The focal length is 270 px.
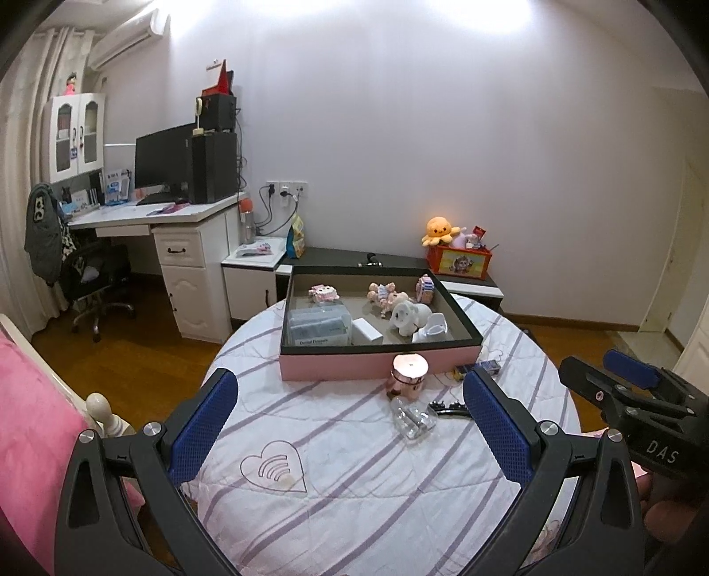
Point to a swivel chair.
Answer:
[93,284]

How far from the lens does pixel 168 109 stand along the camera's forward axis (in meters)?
1.210

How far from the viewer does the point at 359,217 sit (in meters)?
1.511

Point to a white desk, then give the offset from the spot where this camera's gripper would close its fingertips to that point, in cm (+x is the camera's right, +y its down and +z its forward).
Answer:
(177, 217), offset (-76.2, -36.4, 89.2)

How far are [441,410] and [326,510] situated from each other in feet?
0.599

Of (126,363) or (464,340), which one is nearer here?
(464,340)

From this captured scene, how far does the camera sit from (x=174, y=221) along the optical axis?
1.029 m

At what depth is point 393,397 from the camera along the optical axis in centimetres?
31.9

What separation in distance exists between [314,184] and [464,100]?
3.239 feet

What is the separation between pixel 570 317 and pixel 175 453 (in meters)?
2.466

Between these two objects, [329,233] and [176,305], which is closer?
[176,305]

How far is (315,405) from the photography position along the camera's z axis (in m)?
0.308

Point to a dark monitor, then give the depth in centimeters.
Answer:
(162,155), 122.3 centimeters

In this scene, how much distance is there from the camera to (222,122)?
3.571 ft

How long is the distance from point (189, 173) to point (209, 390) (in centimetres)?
140.6

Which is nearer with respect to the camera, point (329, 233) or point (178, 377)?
point (178, 377)

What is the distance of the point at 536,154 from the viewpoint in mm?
1195

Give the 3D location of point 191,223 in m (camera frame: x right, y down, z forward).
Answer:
(-0.706, -0.307, 1.060)

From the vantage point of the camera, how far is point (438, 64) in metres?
1.036

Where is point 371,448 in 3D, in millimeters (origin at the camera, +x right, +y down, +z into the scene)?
(25, 169, 259)
